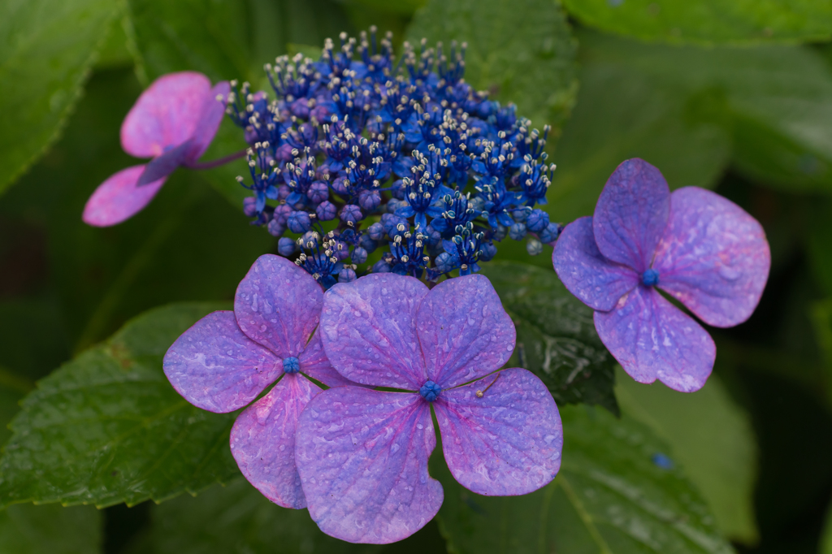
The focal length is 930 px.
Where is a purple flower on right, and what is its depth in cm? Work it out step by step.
Pixel: (668, 263)
Endpoints: (617, 168), (706, 379)
Span in the image = sqrt((706 - 617)^2 + (379 - 168)^2) = 229 px
Physical span: about 3.9 cm
Depth = focal length * physical span / span in the image = 930 * 3.9 / 229 = 15.8 cm
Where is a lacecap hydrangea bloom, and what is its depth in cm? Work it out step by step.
Pixel: (388, 164)
Endpoints: (229, 114), (543, 199)
Span in the image = sqrt((543 - 229)^2 + (199 - 114)^2) = 325 px
Physical span: about 5.5 cm
Depth = focal length * physical span / span in the image = 930 * 5.5 / 325 = 15.7 cm
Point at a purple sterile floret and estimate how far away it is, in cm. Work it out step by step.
Pixel: (397, 425)
Endpoints: (333, 534), (495, 292)
Span in the image = sqrt((495 - 333)^2 + (534 - 292)^2) = 291 px
Physical span: about 4.3 cm
Depth = focal length * physical span / span in the image = 930 * 4.3 / 291 = 13.7 cm
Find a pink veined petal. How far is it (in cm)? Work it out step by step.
Pixel: (368, 463)
Endpoints: (343, 387), (391, 542)
Span in the image = sqrt((391 - 343)^2 + (542 - 387)^2) = 162 px
Physical span: about 2.4 cm
Depth = focal length * physical span / span in the image = 930 * 2.4 / 162 = 13.8 cm
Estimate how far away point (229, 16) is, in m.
0.214
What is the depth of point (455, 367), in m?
0.141
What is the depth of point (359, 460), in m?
0.137
